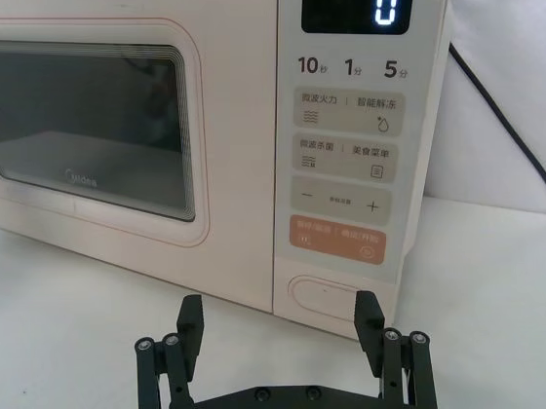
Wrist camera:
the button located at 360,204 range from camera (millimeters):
216
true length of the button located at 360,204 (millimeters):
56
